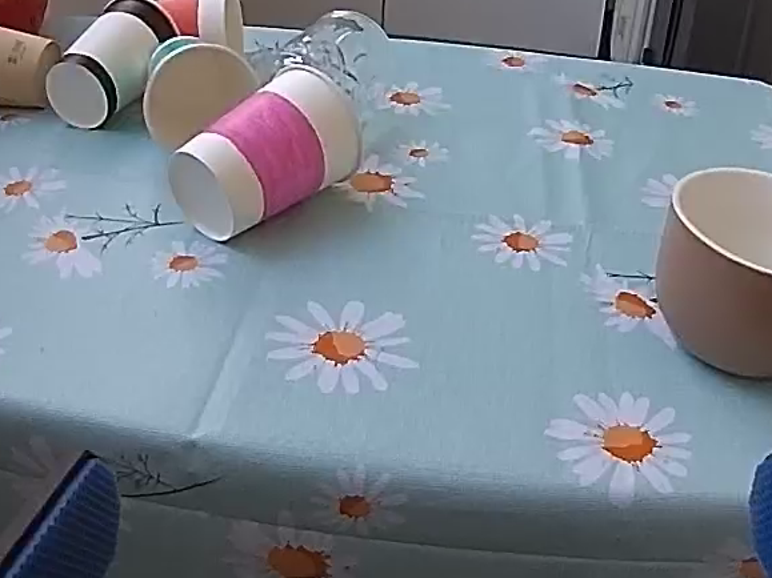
[request] Does the pink-banded paper cup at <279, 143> have a width larger than 100 millimeters? Answer yes or no.
[reply] no
[request] The pink-banded paper cup at <279, 143> needs to end up where the beige mug at <746, 293> is; how far left/right, up/down and forward/back should it go by the camera's axes? Answer in millimeters. Roughly is fine. Count right and up and forward as positive.
[reply] 209, -72, -95
